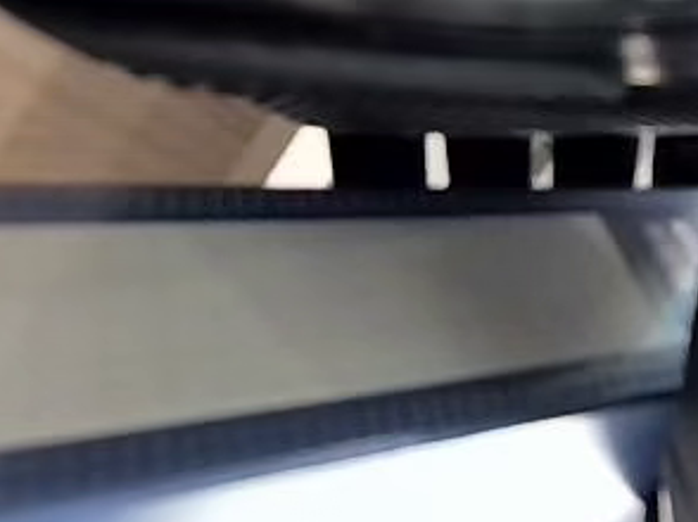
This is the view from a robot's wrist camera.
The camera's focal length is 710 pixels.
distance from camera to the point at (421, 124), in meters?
About 0.063 m.
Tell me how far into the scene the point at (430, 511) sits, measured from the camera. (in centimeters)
6.2 cm, roughly.
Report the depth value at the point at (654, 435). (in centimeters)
About 6.0 cm from the camera.
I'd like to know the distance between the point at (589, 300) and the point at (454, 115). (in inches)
Best guess: 1.0 in.
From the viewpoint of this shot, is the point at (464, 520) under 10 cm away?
Yes
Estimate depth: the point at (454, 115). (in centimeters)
It's roughly 5.8 cm from the lens.
